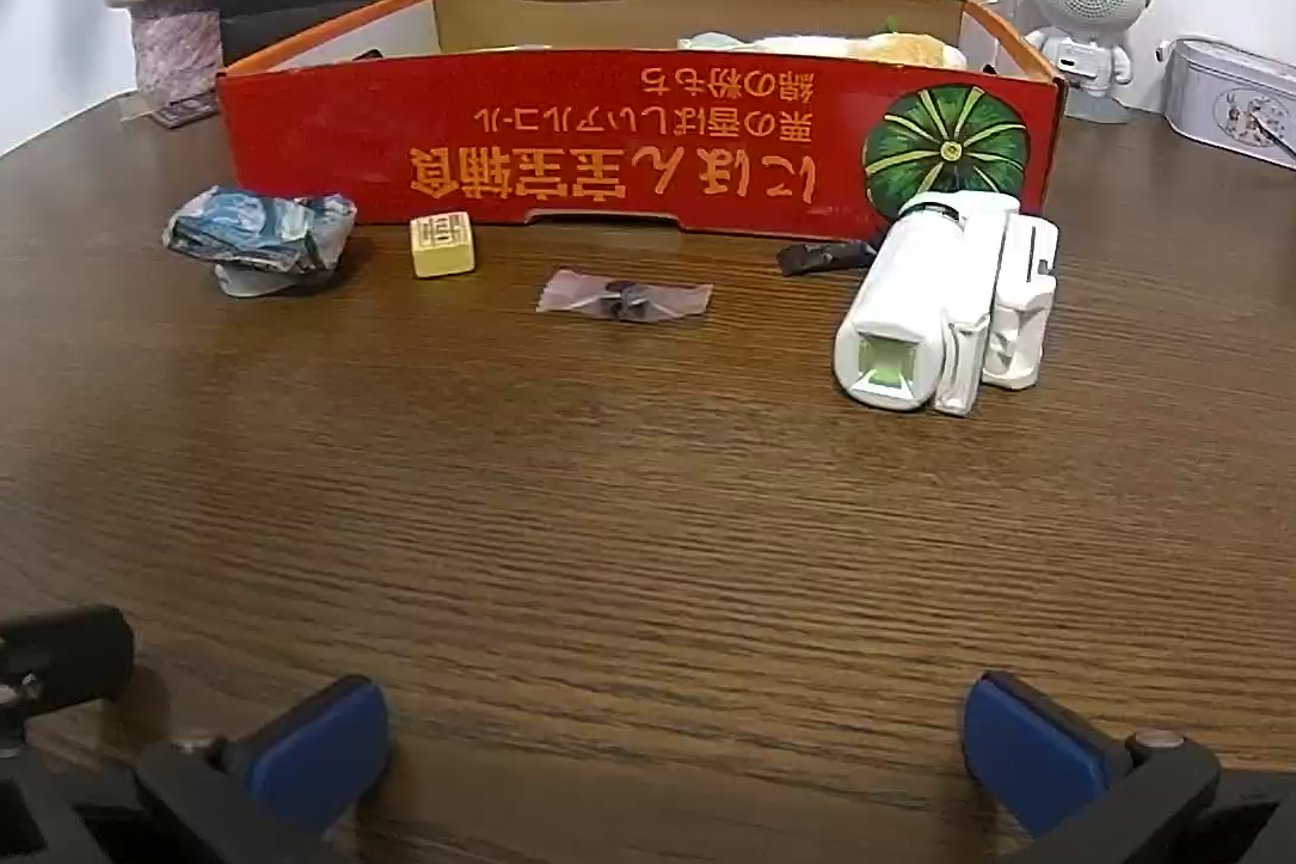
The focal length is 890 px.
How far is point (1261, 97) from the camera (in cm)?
45.4
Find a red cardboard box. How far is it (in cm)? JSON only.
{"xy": [559, 141], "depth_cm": 30.0}
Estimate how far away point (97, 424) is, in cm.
22.9
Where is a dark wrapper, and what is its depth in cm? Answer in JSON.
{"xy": [828, 257], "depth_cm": 29.3}
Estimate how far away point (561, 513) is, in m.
0.20
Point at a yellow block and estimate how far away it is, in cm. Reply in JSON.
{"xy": [442, 245], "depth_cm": 28.9}
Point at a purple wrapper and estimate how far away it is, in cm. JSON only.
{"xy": [625, 299], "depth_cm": 27.6}
